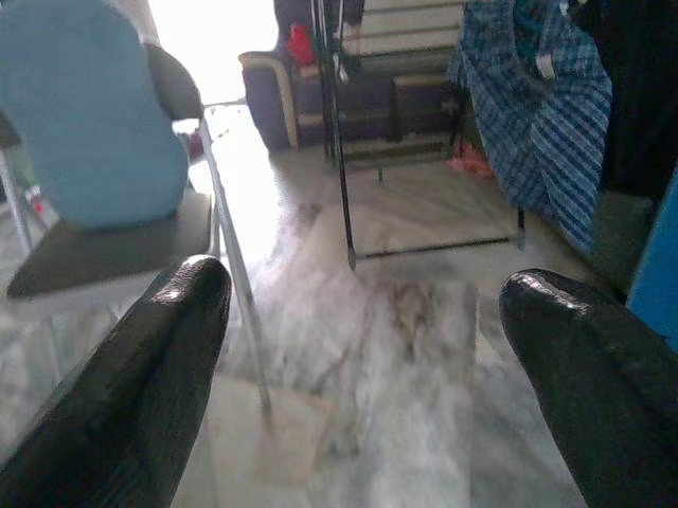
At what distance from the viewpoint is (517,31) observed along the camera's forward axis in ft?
2.453

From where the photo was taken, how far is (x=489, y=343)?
1.081m

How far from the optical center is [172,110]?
0.903m

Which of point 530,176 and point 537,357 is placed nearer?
point 537,357

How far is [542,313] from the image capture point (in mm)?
85

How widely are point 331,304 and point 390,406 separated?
1.247 ft

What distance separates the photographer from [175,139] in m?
0.886

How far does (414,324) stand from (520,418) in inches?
13.73

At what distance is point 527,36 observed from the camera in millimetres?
728

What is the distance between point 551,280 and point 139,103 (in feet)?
3.011

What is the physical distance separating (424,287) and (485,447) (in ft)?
1.654

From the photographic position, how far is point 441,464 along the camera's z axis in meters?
0.852

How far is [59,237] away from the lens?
0.884 m

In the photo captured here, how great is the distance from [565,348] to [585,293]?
12 millimetres

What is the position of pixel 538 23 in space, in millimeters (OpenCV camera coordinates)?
(319, -373, 706)

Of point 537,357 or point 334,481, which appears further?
point 334,481

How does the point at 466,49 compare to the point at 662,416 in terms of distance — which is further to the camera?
the point at 466,49

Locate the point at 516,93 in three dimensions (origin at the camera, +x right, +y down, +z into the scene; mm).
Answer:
(312, -285, 780)

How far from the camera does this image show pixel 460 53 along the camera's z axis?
3.058 feet

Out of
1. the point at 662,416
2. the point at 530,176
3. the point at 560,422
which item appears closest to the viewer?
the point at 662,416

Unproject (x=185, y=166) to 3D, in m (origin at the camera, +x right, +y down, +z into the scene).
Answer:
(-0.334, -0.180, 0.915)

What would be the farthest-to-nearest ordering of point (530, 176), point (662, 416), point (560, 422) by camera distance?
point (530, 176) → point (560, 422) → point (662, 416)
